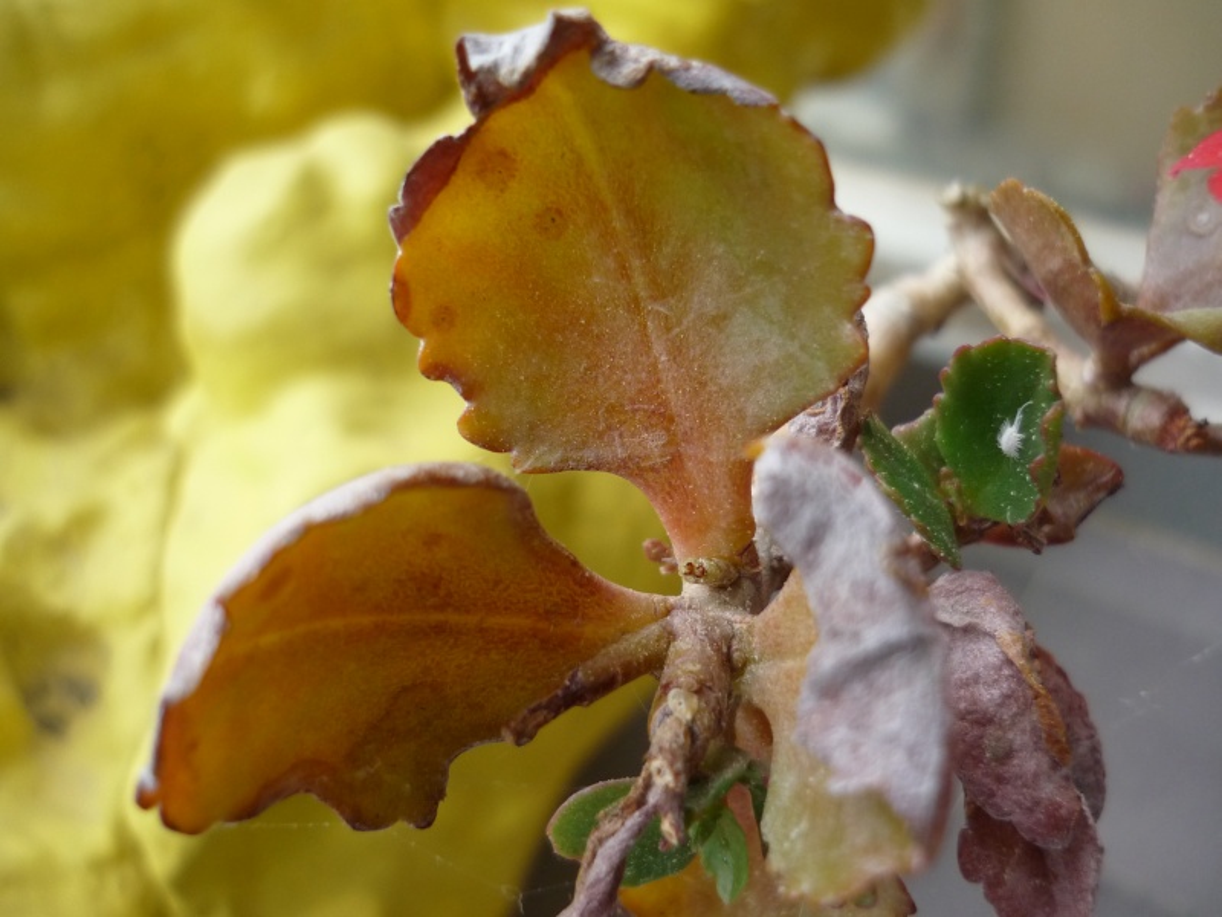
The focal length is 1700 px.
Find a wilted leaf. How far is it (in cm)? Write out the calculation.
Pixel: (630, 271)
Edges: (469, 42), (749, 537)
Size in the image = sqrt((749 - 469)^2 + (537 - 42)^2) = 569 px
Real size ≈ 5.4 cm
Distance = focal length * real size / size in the image = 1700 * 5.4 / 569 = 16.1 cm
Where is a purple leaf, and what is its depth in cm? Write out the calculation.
Pixel: (862, 631)
Edges: (804, 439), (923, 842)
Size in the image = sqrt((923 - 804)^2 + (842 - 439)^2) = 420 px
Real size ≈ 3.2 cm
Distance = focal length * real size / size in the image = 1700 * 3.2 / 420 = 13.0 cm
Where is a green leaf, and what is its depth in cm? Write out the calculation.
Pixel: (993, 411)
Edges: (998, 338), (1002, 521)
Size in the image = sqrt((1002 - 998)^2 + (521 - 338)^2) = 183 px
Real size ≈ 1.9 cm
Distance = focal length * real size / size in the image = 1700 * 1.9 / 183 = 17.7 cm
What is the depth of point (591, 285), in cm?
16.4
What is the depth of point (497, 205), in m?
0.16
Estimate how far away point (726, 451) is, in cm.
16.5
